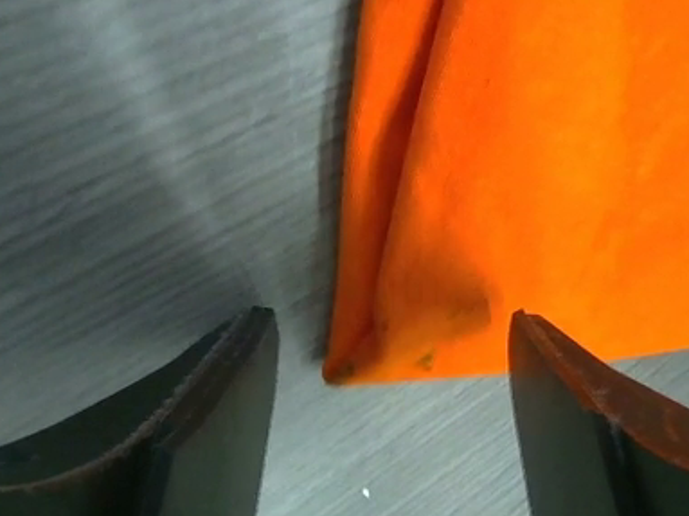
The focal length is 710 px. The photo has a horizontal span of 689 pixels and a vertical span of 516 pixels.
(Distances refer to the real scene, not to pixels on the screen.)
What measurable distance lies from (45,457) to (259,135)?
8.1 cm

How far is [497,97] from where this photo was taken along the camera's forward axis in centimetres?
14.1

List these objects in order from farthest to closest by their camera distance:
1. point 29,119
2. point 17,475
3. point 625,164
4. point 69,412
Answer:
point 625,164 > point 69,412 > point 29,119 > point 17,475

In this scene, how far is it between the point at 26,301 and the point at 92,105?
0.122 feet

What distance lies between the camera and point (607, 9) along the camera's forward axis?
145 millimetres

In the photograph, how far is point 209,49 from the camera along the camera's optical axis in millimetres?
131

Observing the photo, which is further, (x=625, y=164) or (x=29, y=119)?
(x=625, y=164)

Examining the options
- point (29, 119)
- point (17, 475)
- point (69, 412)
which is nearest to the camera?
point (17, 475)

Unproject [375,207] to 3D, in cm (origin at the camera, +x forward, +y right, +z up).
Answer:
(15.0, 0.7, 1.1)

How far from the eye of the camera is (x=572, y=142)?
152mm

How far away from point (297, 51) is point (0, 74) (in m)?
0.052

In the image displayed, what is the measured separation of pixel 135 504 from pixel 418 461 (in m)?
0.130

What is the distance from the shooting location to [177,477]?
0.286 ft

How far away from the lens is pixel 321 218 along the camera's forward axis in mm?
154

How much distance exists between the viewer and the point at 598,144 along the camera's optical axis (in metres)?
0.157

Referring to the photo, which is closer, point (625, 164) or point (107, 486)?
point (107, 486)

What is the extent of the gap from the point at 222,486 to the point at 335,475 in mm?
77

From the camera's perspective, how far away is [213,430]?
0.102m

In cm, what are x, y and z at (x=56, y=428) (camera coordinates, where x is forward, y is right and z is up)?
(8.8, -3.4, -2.0)

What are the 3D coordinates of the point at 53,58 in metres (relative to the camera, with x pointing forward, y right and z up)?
(0.120, -0.048, 0.033)

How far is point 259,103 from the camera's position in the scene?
5.47 inches

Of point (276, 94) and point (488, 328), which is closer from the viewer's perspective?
point (276, 94)

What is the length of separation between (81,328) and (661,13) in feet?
0.475
